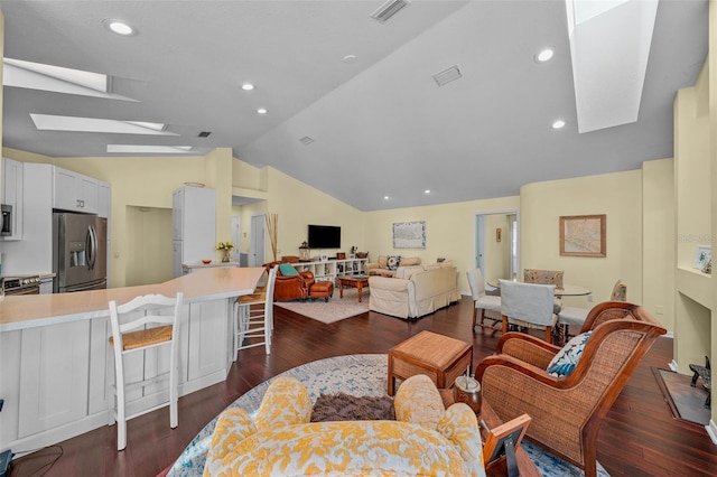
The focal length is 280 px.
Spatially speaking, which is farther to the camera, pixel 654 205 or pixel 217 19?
pixel 654 205

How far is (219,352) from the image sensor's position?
8.57 ft

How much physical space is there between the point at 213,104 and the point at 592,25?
418 centimetres

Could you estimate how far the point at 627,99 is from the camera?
3.23 m

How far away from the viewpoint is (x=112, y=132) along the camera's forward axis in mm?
4082

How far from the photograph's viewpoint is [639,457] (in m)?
1.76

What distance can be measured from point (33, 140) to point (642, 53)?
7.40 meters

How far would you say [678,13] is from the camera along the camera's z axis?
7.39 ft

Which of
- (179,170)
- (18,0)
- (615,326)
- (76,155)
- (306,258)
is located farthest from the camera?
(306,258)

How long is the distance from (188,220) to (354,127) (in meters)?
3.55

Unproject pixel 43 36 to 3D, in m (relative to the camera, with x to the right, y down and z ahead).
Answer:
(-2.31, -1.48, 2.03)

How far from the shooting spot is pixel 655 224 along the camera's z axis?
398cm

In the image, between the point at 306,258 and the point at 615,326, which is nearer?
the point at 615,326

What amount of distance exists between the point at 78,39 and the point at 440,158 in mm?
4827

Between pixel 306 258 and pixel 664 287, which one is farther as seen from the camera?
pixel 306 258

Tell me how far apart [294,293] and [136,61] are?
14.1ft

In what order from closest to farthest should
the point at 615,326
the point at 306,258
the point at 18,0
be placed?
the point at 615,326 → the point at 18,0 → the point at 306,258

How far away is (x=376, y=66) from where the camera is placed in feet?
10.6

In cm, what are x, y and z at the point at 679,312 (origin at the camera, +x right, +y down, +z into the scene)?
(334, 78, 289)

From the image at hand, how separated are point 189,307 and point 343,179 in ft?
17.1

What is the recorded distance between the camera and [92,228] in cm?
405

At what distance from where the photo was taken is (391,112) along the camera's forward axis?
4238 mm

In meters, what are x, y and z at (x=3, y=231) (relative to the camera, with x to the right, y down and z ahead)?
(-3.96, -0.08, 3.10)
